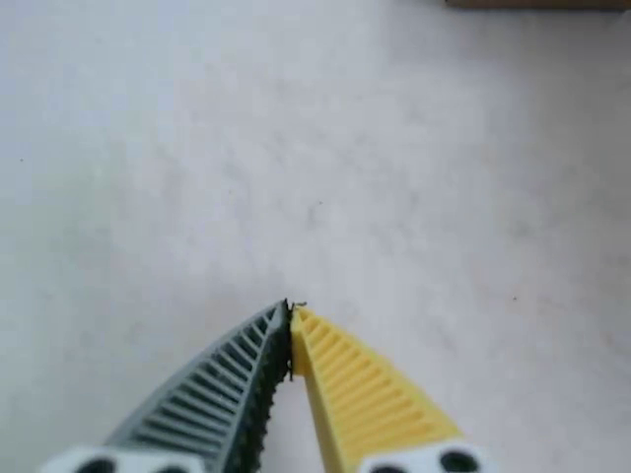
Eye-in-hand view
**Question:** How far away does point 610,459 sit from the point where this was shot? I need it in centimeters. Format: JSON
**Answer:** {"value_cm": 15.6}

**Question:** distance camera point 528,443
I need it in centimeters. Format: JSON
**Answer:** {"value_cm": 16.1}

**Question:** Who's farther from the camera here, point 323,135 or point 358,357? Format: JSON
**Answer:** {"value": "point 323,135"}

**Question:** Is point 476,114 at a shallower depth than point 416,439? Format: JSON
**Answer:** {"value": false}

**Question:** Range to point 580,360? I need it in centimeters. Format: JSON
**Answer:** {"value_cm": 16.7}

